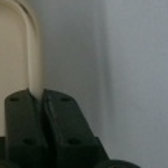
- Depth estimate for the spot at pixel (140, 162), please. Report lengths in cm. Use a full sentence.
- The camera sees the spot at pixel (140, 162) at a depth of 13.8 cm.
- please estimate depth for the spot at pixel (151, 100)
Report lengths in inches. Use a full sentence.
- Measured from the camera, the spot at pixel (151, 100) is 5.4 in away.
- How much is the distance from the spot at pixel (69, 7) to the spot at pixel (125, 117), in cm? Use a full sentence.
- The vector from the spot at pixel (69, 7) to the spot at pixel (125, 117) has a length of 5.0 cm.
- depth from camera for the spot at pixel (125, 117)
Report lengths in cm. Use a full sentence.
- The distance from the camera to the spot at pixel (125, 117) is 13.9 cm.
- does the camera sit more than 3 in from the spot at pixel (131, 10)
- yes
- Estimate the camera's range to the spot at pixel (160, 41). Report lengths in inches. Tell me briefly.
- The spot at pixel (160, 41) sits 5.4 in from the camera.
